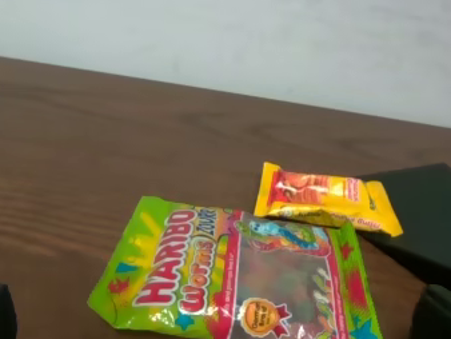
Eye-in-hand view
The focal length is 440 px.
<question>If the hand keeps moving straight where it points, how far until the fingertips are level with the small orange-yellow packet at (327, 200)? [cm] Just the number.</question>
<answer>25.0</answer>
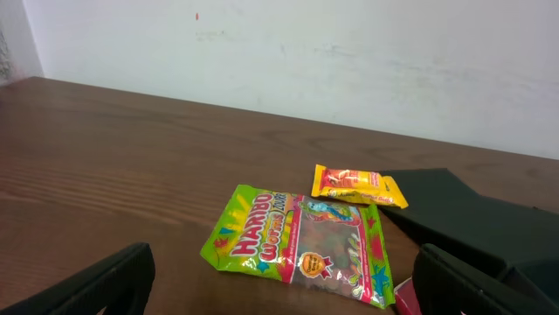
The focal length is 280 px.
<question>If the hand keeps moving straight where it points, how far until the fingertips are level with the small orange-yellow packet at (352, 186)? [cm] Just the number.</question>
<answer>25.0</answer>
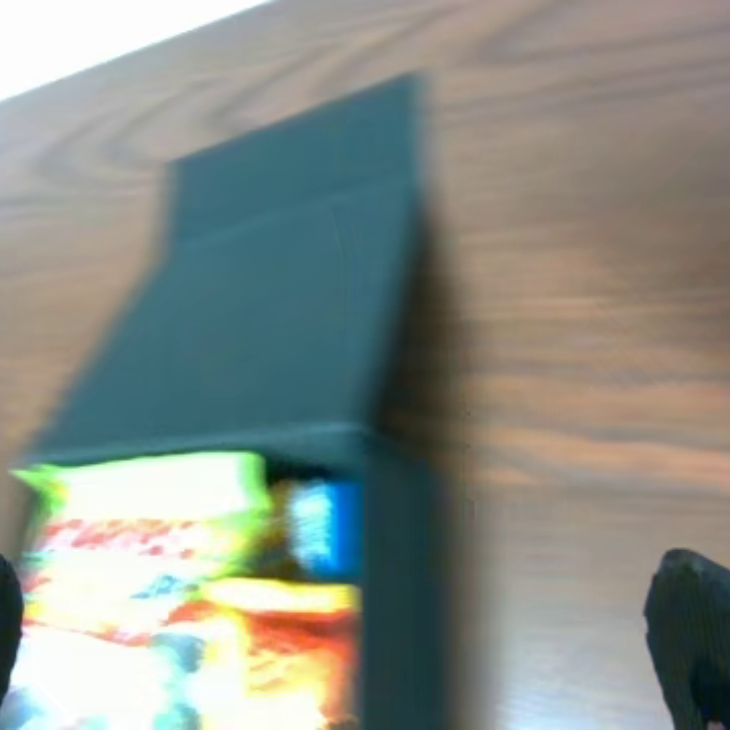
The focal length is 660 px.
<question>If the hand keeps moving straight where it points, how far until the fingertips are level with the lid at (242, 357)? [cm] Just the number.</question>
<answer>21.5</answer>
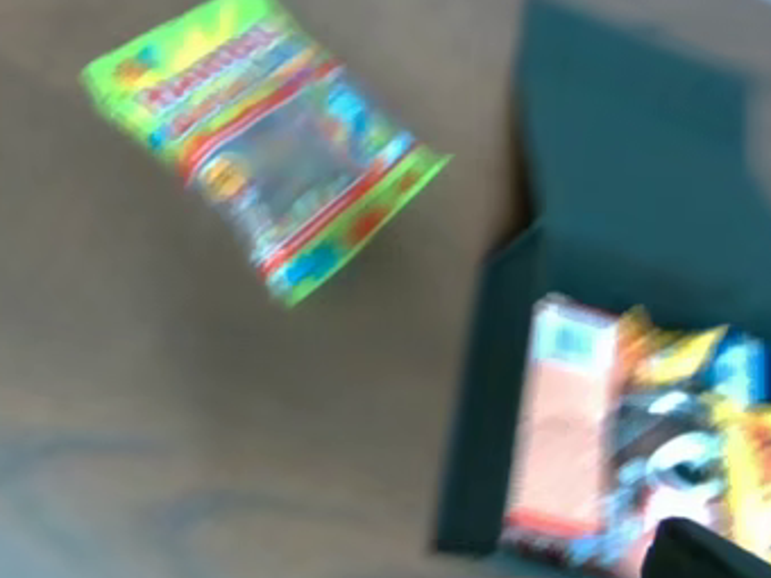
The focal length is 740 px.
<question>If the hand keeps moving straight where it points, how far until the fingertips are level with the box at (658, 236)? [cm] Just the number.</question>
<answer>32.6</answer>
